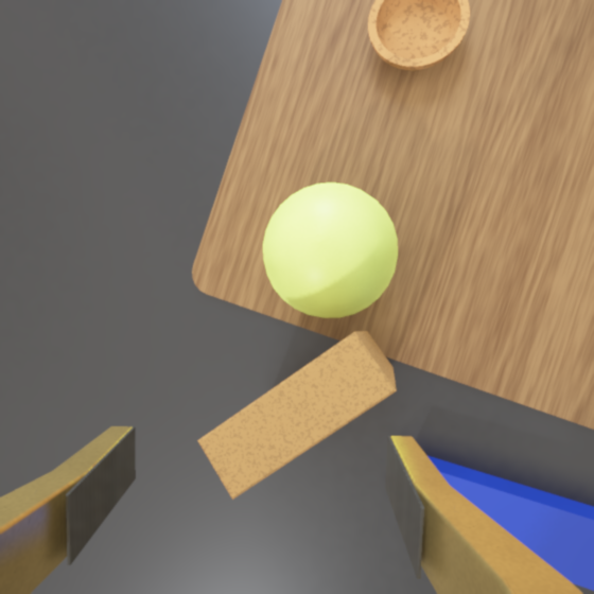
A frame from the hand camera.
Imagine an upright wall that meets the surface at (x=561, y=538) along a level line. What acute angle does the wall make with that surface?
90°
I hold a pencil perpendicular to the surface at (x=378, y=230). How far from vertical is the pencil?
49°
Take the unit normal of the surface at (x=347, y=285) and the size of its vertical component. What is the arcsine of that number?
46°
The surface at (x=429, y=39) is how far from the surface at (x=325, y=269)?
16.9 cm
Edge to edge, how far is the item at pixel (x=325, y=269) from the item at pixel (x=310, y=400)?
1.0 cm
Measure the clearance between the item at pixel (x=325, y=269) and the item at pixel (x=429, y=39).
8.5 cm
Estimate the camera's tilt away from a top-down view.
13°
